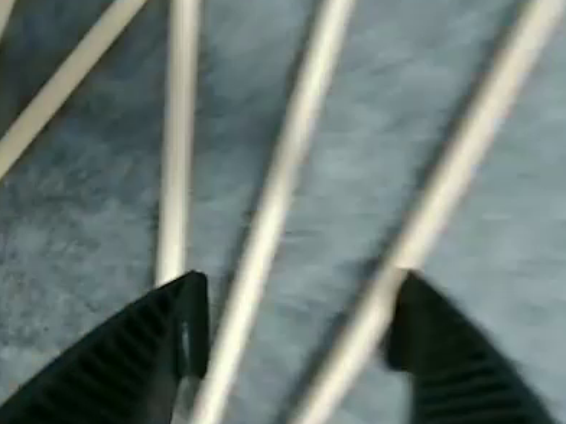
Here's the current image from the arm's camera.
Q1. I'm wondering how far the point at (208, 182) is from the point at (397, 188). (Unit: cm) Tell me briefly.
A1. That's roughly 4.6 cm.

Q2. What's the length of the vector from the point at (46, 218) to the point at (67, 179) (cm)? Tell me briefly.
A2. Around 1.1 cm, point to point.

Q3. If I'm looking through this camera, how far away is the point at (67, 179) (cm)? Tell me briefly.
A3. 15.5 cm or so.

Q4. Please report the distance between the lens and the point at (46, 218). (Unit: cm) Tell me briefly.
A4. 15.5 cm, roughly.

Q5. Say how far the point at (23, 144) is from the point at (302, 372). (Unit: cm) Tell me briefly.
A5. About 8.6 cm, straight-line.

